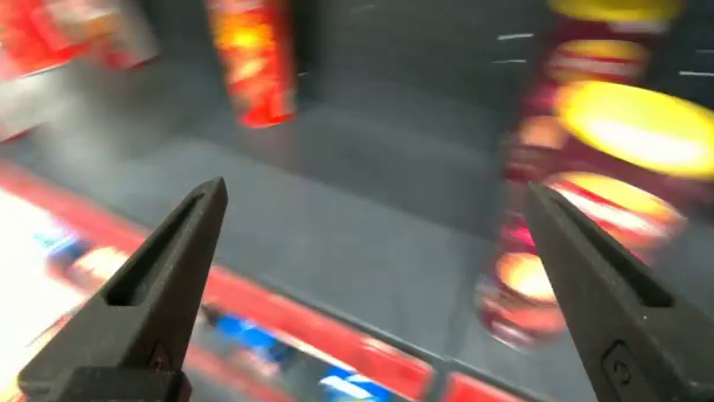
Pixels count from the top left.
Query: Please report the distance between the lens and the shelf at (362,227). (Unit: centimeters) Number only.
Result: 39.4
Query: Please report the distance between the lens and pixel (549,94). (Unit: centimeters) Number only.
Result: 37.7
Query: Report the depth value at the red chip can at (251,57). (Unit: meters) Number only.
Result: 0.441
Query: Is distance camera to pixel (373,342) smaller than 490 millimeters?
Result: Yes
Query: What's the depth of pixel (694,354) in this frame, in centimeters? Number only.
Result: 6.8
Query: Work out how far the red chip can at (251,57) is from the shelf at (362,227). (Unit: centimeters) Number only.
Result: 23.6
